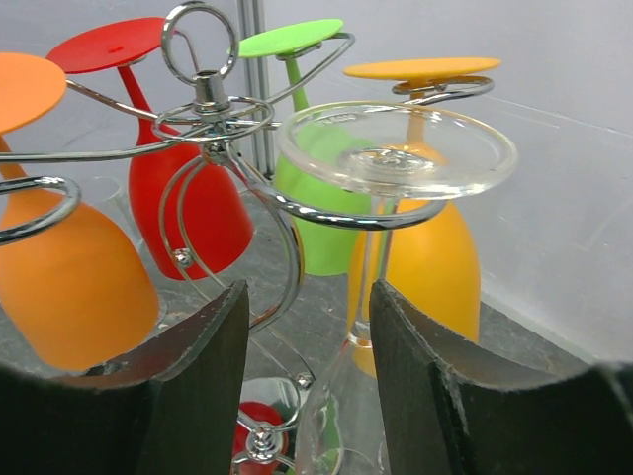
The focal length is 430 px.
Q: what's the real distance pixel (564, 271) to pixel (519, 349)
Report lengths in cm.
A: 10.2
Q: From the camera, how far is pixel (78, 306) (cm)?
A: 23.5
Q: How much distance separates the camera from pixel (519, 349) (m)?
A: 0.485
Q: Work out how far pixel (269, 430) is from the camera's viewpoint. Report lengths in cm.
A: 37.5
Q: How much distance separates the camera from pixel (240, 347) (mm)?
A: 126
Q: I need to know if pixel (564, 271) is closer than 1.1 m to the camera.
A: Yes
